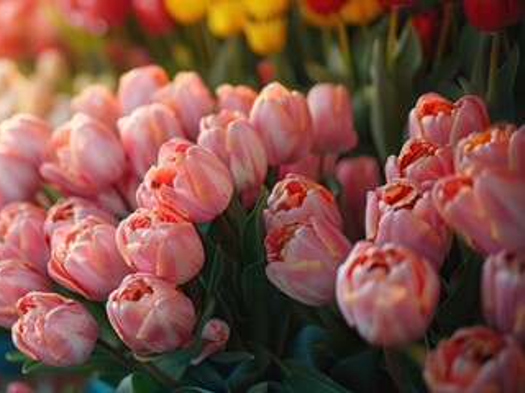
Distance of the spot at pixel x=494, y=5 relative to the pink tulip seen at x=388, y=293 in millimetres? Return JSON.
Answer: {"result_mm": 286}
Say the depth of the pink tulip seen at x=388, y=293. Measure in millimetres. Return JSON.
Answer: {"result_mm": 754}
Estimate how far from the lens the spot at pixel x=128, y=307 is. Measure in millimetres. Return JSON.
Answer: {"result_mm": 855}
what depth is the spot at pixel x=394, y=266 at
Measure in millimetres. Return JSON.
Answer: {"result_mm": 758}
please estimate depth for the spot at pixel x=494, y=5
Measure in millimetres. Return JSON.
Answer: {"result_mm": 958}
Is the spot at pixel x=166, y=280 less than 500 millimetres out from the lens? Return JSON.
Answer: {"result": false}
